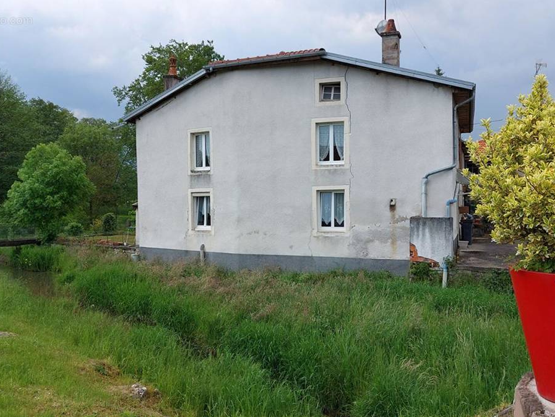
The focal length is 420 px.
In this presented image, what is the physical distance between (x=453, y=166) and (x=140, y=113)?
1219 cm

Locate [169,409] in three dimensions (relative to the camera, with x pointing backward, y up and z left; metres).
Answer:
(-5.70, -2.67, 1.43)

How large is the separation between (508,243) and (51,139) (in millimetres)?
46875

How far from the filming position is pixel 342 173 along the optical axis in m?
13.4

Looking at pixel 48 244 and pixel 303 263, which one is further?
pixel 48 244

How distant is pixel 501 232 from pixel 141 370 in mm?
5958

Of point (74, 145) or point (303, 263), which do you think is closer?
point (303, 263)

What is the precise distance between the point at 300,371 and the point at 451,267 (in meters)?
6.35

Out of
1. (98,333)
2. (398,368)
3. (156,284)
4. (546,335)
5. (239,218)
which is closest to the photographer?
(546,335)

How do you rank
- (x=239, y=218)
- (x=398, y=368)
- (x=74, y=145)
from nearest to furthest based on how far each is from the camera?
(x=398, y=368) → (x=239, y=218) → (x=74, y=145)

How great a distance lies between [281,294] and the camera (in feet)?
34.0

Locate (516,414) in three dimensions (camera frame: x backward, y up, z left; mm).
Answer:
(-2727, -1362, -1580)

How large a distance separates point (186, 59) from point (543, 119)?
31.6m

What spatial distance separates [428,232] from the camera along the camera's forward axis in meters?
11.8

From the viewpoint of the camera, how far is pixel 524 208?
8.32 feet

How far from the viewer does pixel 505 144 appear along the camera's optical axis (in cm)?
287

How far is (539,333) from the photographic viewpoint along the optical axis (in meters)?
2.52

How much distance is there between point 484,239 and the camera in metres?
17.9

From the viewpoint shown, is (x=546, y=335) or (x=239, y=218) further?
(x=239, y=218)

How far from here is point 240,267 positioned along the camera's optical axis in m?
14.6

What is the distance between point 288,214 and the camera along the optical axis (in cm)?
1410

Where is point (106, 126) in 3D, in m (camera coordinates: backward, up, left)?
(-46.44, 8.82, 18.45)

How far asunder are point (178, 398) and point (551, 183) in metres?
5.44
